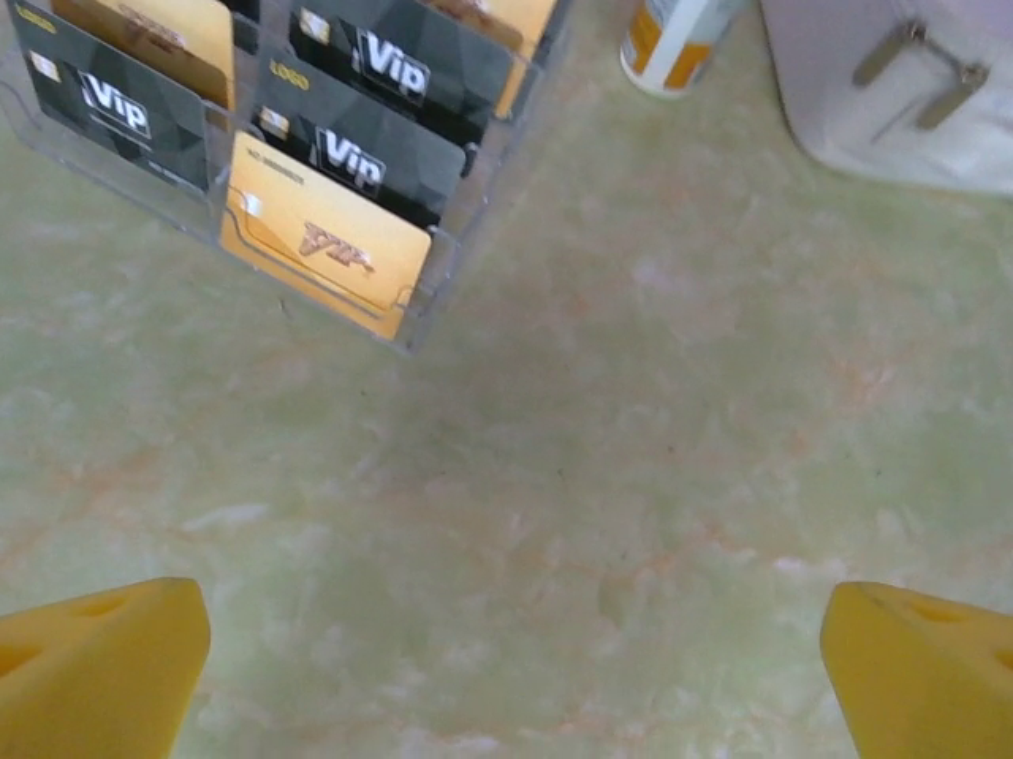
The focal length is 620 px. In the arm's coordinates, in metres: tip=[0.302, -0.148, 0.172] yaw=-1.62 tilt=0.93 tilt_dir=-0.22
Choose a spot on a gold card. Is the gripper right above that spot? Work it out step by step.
Gold card: at (301, 228)
Spot straight below the gripper: (424, 611)
Gap right in the picture ~ -0.061 m
Gap up in the picture ~ 0.143 m
Picture right, in the arm's axes = (cos(yaw), sin(yaw)) = (cos(-1.62), sin(-1.62)) = (-0.049, -0.999)
Picture up, in the arm's axes = (-sin(yaw), cos(yaw)) = (0.999, -0.049)
Move = gap right * picture right + gap up * picture up = -0.061 * (-0.049, -0.999) + 0.143 * (0.999, -0.049) = (0.146, 0.054) m
New position = tip + move = (0.302, -0.148) + (0.146, 0.054) = (0.448, -0.094) m
Length of the move = sqrt(0.146**2 + 0.054**2) = 0.156 m
Lined up (within 0.02 m)? 0.156 >= 0.02, so no
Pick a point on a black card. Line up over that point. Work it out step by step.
Black card: at (333, 127)
Spot straight below the gripper: (424, 611)
Gap right in the picture ~ -0.051 m
Gap up in the picture ~ 0.169 m
Picture right, in the arm's axes = (cos(yaw), sin(yaw)) = (cos(-1.62), sin(-1.62)) = (-0.049, -0.999)
Picture up, in the arm's axes = (-sin(yaw), cos(yaw)) = (0.999, -0.049)
Move = gap right * picture right + gap up * picture up = -0.051 * (-0.049, -0.999) + 0.169 * (0.999, -0.049) = (0.171, 0.043) m
New position = tip + move = (0.302, -0.148) + (0.171, 0.043) = (0.473, -0.105) m
Length of the move = sqrt(0.171**2 + 0.043**2) = 0.176 m
Lined up before the move (within 0.02 m)? 0.176 >= 0.02, so no
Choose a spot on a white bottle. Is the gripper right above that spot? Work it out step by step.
White bottle: at (673, 35)
Spot straight below the gripper: (424, 611)
Gap right in the picture ~ 0.104 m
Gap up in the picture ~ 0.277 m
Picture right, in the arm's axes = (cos(yaw), sin(yaw)) = (cos(-1.62), sin(-1.62)) = (-0.049, -0.999)
Picture up, in the arm's axes = (-sin(yaw), cos(yaw)) = (0.999, -0.049)
Move = gap right * picture right + gap up * picture up = 0.104 * (-0.049, -0.999) + 0.277 * (0.999, -0.049) = (0.272, -0.117) m
New position = tip + move = (0.302, -0.148) + (0.272, -0.117) = (0.574, -0.265) m
Length of the move = sqrt(0.272**2 + (-0.117)**2) = 0.296 m
Lined up (within 0.02 m)? 0.296 >= 0.02, so no
